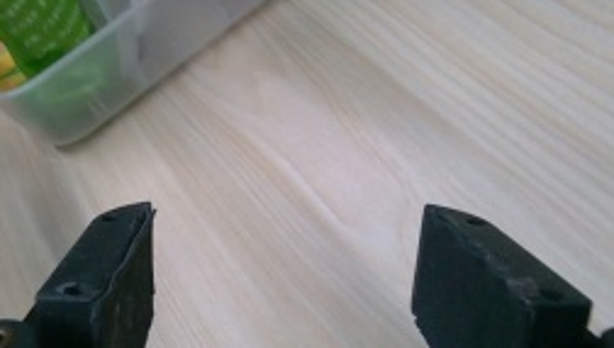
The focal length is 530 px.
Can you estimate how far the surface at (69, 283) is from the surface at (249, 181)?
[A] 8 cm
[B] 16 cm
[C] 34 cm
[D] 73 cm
[B] 16 cm
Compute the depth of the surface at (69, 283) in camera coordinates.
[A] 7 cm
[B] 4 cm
[A] 7 cm
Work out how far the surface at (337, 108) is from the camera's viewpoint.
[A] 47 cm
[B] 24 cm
[B] 24 cm
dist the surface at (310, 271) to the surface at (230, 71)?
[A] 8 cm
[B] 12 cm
[B] 12 cm
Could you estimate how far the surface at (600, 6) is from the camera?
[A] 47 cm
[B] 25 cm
[B] 25 cm
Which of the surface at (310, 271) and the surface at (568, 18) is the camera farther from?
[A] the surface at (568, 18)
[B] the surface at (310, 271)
[A] the surface at (568, 18)
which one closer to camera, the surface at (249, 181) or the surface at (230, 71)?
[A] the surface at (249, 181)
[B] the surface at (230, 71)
[A] the surface at (249, 181)
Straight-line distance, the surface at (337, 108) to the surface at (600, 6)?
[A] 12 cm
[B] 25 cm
[A] 12 cm
